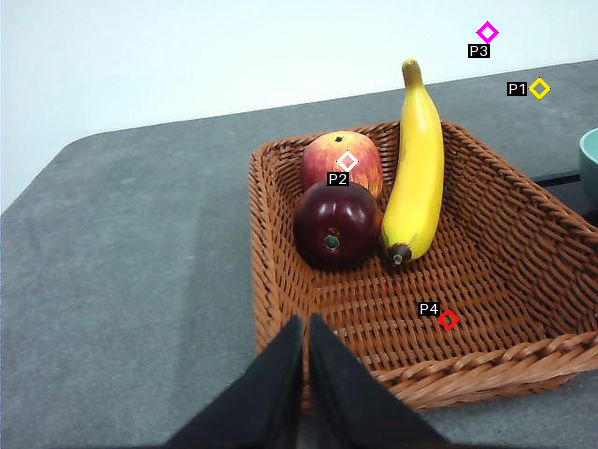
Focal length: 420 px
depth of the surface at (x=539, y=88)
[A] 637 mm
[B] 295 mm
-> [A] 637 mm
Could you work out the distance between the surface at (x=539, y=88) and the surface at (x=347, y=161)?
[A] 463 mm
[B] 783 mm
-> [A] 463 mm
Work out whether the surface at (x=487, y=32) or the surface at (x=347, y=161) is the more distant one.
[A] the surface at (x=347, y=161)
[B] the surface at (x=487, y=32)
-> [B] the surface at (x=487, y=32)
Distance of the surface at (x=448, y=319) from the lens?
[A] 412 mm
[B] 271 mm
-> [B] 271 mm
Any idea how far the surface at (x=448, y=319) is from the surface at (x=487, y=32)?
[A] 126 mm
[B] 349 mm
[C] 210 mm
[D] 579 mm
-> [D] 579 mm
